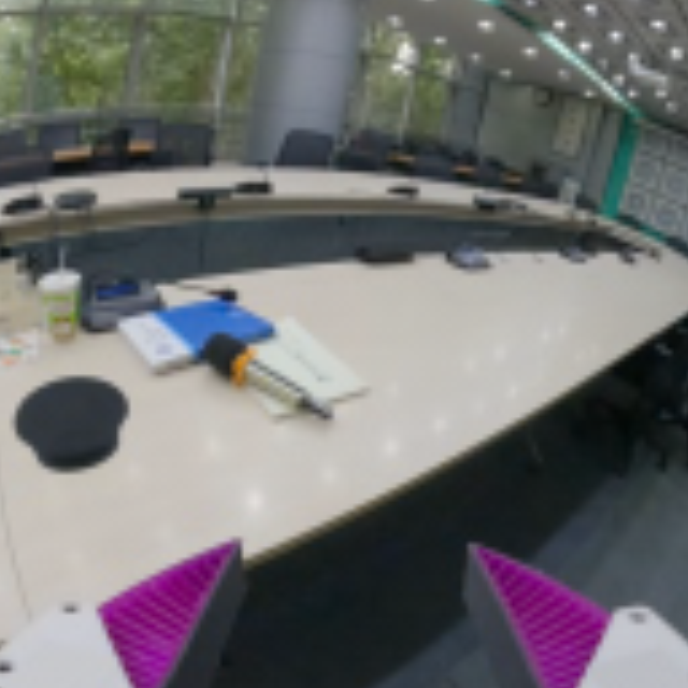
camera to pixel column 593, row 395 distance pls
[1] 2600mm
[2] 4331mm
1
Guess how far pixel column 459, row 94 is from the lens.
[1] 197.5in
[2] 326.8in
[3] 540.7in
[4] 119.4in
2
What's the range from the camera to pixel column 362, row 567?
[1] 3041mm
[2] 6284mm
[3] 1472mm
3
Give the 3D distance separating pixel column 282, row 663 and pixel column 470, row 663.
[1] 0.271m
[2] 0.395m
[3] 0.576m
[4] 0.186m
3
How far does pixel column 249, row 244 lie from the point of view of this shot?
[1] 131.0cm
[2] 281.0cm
2
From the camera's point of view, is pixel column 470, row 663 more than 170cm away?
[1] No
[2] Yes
1
